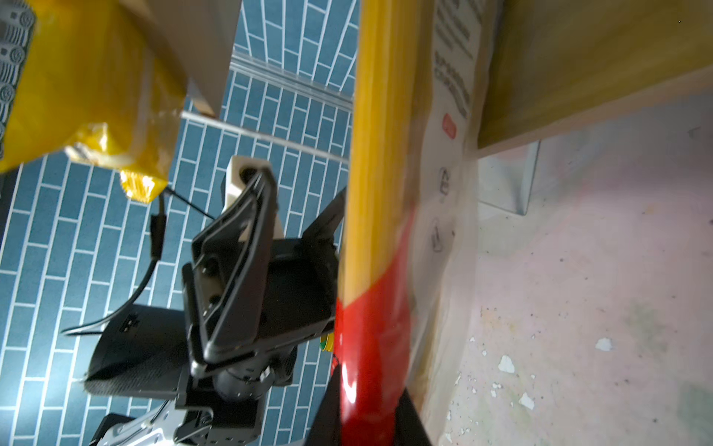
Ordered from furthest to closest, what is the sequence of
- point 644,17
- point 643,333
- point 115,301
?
point 115,301 → point 643,333 → point 644,17

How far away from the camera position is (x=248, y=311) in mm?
108

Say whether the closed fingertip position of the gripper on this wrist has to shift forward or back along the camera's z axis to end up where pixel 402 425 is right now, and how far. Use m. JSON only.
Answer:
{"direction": "back", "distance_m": 0.032}

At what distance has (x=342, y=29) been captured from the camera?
52.1 centimetres

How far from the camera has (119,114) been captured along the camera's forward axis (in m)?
0.100

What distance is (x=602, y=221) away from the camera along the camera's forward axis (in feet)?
0.736

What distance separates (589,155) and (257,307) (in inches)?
12.36

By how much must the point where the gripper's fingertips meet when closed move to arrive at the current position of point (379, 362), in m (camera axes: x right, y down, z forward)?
(0.005, -0.024, -0.039)

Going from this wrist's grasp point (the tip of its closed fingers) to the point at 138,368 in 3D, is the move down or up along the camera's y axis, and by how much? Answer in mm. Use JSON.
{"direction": "down", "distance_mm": 30}

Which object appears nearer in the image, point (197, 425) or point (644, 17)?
point (644, 17)

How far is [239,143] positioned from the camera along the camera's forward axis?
679 mm

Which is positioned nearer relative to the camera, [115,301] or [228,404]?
[228,404]

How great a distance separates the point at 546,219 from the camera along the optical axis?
0.271 metres

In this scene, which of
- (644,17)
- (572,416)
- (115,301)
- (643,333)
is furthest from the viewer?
(115,301)

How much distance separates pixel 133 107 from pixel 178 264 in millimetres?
658

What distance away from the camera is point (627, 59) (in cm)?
8.5

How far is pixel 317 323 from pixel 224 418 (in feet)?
0.430

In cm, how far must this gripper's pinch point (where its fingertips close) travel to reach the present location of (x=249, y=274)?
5.7

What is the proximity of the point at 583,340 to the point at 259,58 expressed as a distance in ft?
2.695

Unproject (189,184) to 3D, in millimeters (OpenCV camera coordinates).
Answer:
(-443, -115, 643)

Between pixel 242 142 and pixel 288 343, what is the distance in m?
0.678

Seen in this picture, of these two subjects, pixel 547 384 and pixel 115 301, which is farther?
pixel 115 301

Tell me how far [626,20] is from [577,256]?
209mm

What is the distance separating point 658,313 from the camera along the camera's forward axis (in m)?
0.182

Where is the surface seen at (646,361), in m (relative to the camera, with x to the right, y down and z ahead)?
(0.208, 0.088, 0.183)

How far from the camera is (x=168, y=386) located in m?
0.170

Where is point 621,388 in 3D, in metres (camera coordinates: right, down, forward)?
(0.200, 0.112, 0.193)
